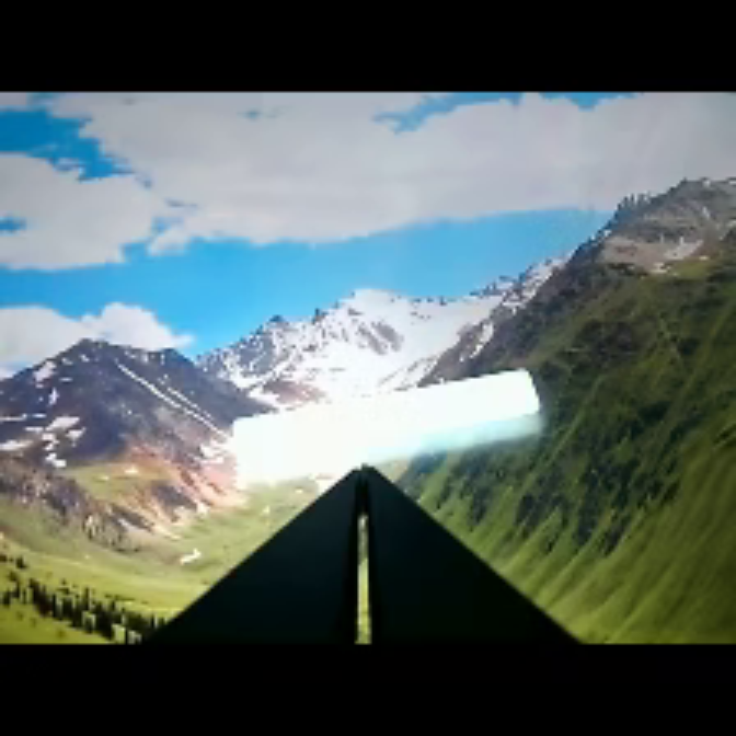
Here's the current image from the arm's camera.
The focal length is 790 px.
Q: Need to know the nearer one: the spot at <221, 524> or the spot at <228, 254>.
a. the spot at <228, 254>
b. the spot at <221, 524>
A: b. the spot at <221, 524>
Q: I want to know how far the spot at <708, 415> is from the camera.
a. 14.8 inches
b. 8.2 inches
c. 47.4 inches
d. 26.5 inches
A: d. 26.5 inches
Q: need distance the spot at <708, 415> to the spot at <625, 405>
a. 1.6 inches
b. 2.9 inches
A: b. 2.9 inches
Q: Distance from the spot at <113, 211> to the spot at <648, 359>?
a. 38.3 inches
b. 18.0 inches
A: b. 18.0 inches
